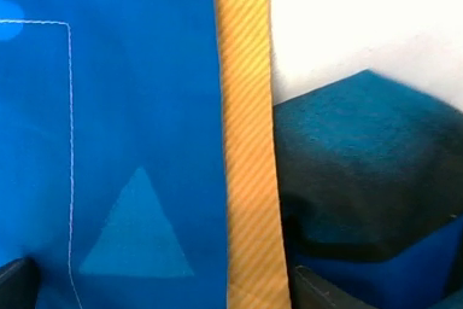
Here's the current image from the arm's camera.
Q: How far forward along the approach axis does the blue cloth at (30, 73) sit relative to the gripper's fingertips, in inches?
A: 1.4in.
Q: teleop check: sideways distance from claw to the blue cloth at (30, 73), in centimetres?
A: Approximately 3.6cm left.
